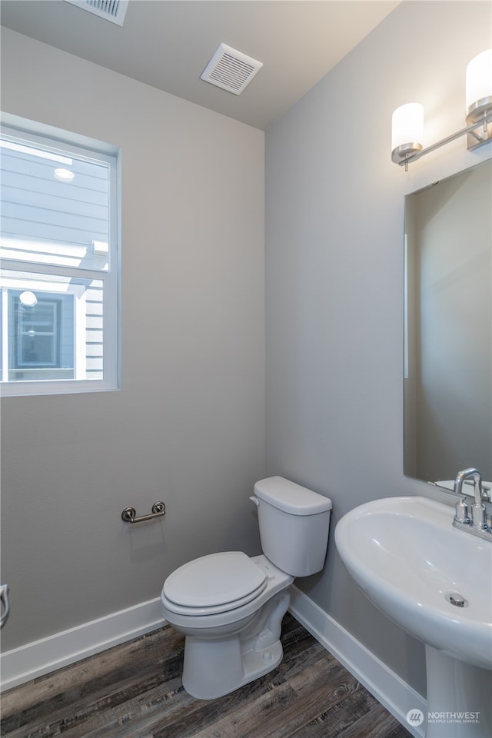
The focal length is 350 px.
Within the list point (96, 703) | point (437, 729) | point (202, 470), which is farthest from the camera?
point (202, 470)

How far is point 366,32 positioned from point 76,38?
3.93 feet

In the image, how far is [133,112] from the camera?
1.69m

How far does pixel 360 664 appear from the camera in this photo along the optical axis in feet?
4.81

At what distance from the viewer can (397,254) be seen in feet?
4.41

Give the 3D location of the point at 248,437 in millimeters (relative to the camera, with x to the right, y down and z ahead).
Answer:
(16, 405, 2062)

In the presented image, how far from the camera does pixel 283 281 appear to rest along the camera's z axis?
196 cm

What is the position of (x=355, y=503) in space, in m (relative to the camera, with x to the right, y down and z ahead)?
(0.47, 0.58, 1.51)

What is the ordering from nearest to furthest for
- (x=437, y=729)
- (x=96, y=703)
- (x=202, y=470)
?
(x=437, y=729), (x=96, y=703), (x=202, y=470)

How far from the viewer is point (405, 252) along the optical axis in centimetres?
131

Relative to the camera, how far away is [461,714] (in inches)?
36.8

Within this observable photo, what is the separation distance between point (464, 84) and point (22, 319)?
1.88m

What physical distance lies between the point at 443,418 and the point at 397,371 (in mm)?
232

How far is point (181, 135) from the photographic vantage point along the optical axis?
1816mm

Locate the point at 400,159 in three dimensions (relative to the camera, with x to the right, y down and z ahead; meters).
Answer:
(0.54, -0.74, 1.23)

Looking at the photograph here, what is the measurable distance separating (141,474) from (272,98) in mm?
2025

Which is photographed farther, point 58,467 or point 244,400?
point 244,400

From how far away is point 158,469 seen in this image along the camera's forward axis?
1781 millimetres

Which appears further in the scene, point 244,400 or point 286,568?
point 244,400

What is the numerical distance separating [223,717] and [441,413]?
4.57 feet

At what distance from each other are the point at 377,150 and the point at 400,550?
148 centimetres

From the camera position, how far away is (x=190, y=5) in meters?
1.33

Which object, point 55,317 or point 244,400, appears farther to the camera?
point 244,400
